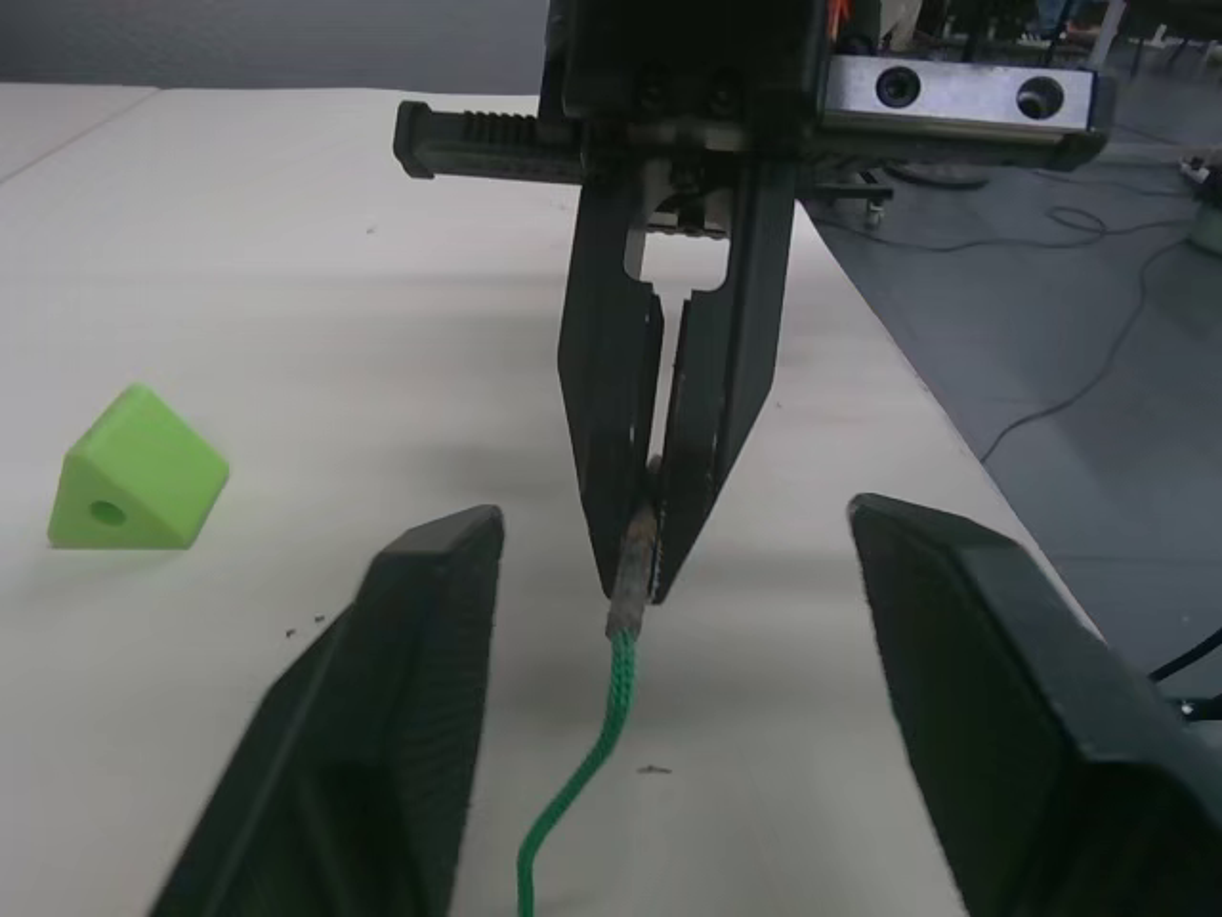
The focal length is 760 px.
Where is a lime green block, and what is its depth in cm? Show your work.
Location: (134, 474)
Opposite edges: (83, 550), (191, 428)
Apparent span = sqrt((191 - 83)**2 + (550 - 428)**2) = 163 px
Actual span ~ 3.6 cm
Distance from the camera = focal length * actual span / apparent span = 760 * 3.6 / 163 = 16.8 cm
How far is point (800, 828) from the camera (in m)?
0.126
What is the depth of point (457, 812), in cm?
7.2
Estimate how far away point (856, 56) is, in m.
0.112
